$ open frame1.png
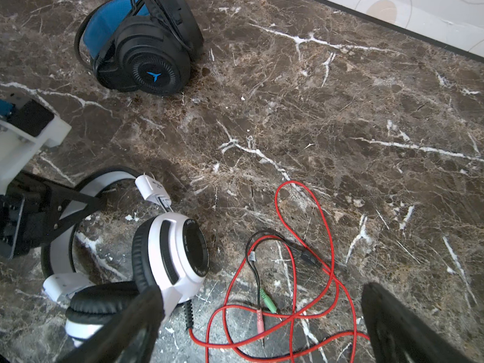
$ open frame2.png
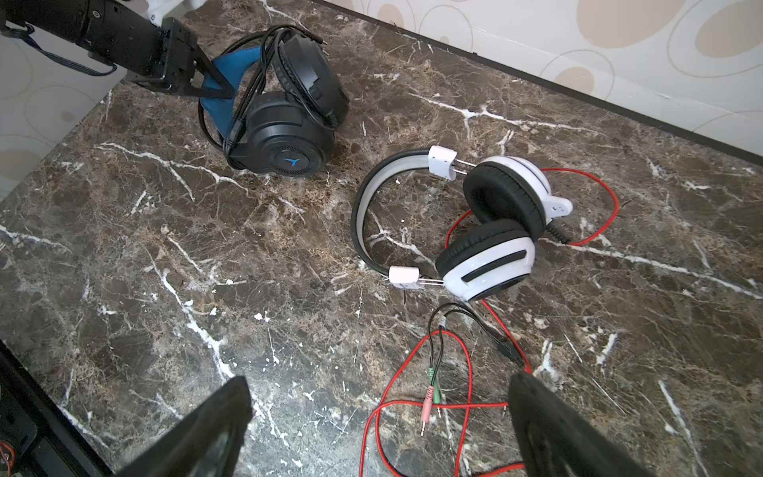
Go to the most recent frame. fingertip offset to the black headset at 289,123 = left by 10.2 cm / up by 5.6 cm / forward by 27.0 cm
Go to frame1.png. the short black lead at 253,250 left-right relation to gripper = left
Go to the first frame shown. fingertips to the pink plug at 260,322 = 21.3 cm
